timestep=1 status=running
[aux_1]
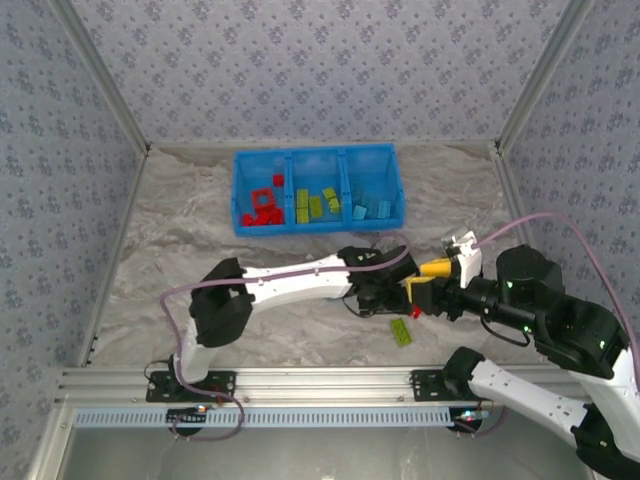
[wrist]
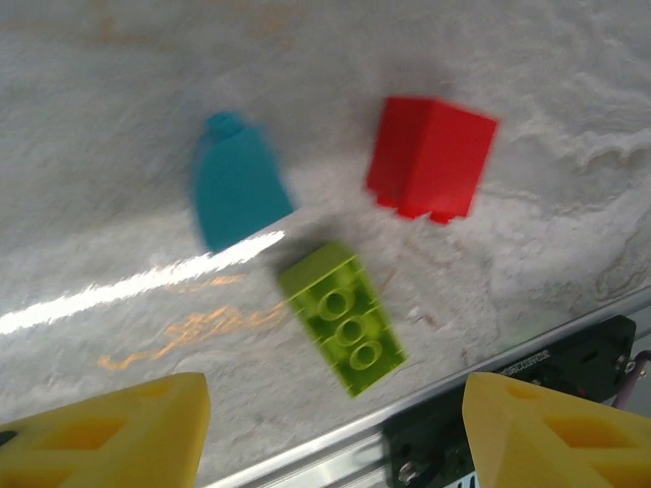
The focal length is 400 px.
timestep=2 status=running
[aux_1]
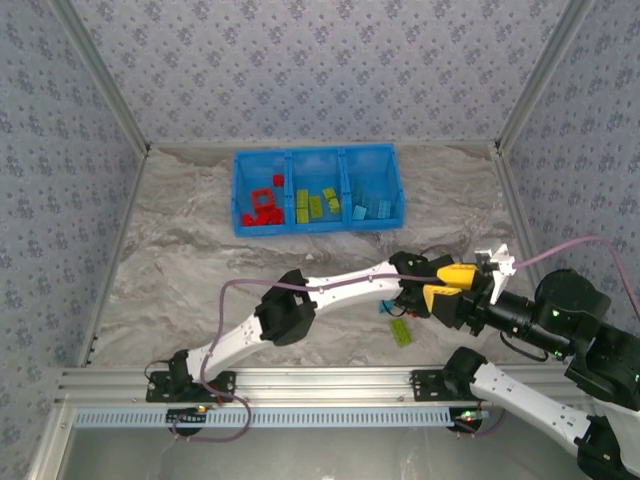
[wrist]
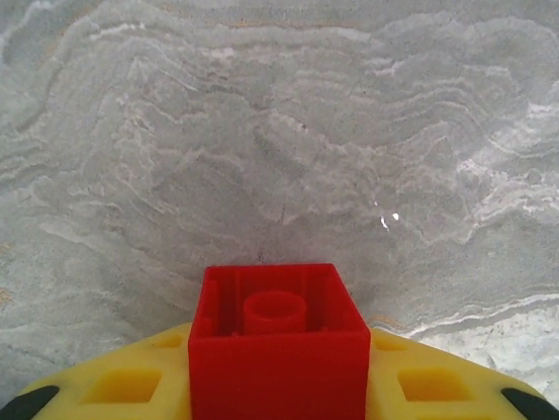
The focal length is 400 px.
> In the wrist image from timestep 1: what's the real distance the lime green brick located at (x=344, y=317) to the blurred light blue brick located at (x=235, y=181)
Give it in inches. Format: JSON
{"estimate_in": 2.9}
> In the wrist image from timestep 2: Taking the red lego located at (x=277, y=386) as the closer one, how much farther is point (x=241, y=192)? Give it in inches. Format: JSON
{"estimate_in": 1.0}
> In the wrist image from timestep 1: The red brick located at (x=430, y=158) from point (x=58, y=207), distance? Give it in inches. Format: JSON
{"estimate_in": 4.9}
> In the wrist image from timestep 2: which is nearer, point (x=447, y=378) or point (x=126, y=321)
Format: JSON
{"estimate": "point (x=447, y=378)"}
